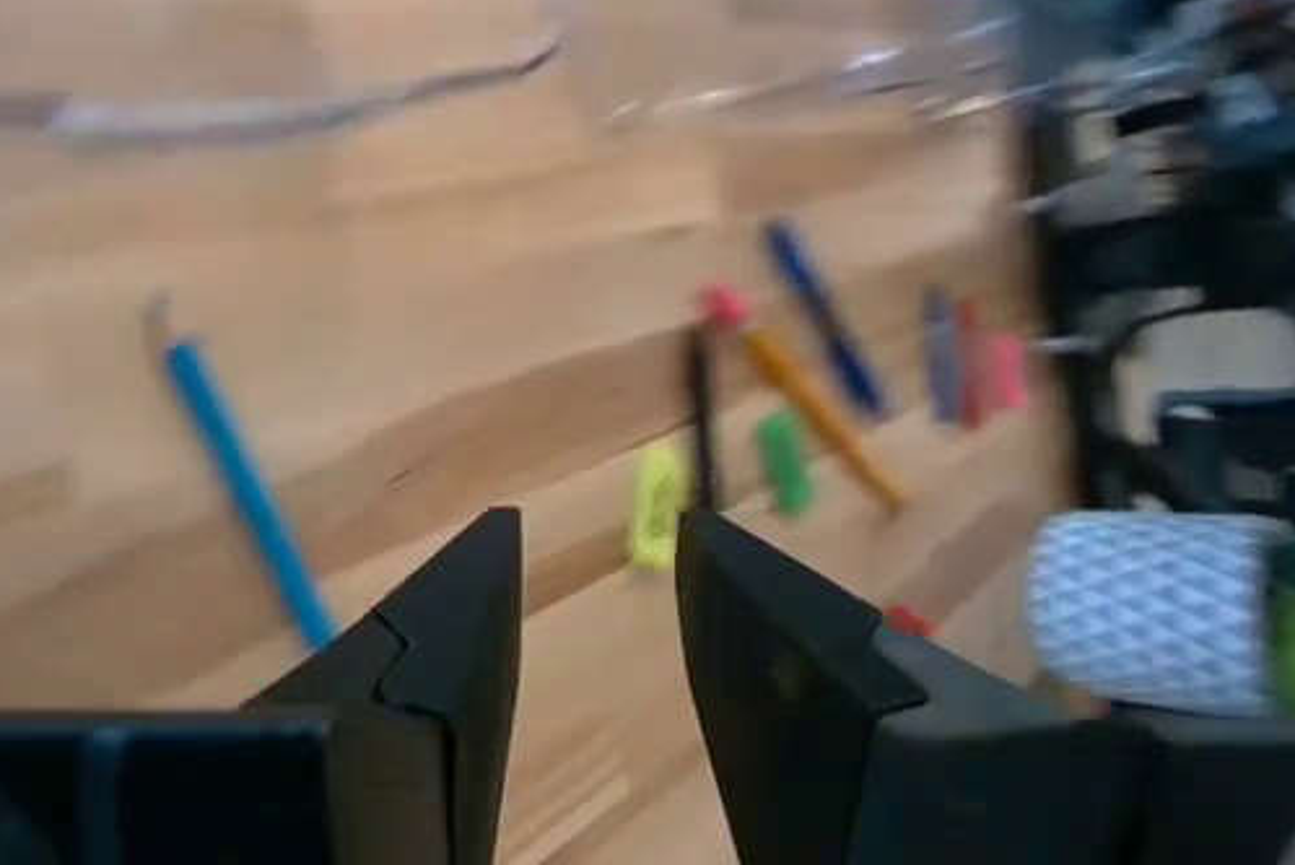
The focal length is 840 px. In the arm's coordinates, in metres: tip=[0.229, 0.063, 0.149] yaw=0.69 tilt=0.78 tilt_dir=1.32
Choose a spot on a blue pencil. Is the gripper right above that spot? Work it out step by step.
Blue pencil: at (242, 492)
Where the gripper would land: (198, 509)
Error right in the picture ≈ 0.012 m
Error up in the picture ≈ 0.005 m
Picture right, in the arm's axes = (cos(yaw), sin(yaw)) = (cos(0.69), sin(0.69)) = (0.771, 0.637)
Picture up, in the arm's axes = (-sin(yaw), cos(yaw)) = (-0.637, 0.771)
Move = error right × picture right + error up × picture up = 0.012 × (0.771, 0.637) + 0.005 × (-0.637, 0.771) = (0.006, 0.011) m
New position = tip + move = (0.229, 0.063) + (0.006, 0.011) = (0.235, 0.074) m
Length of the move = √(0.006² + 0.011²) = 0.013 m
Lined up (within 0.02 m)? 0.013 < 0.02, so yes
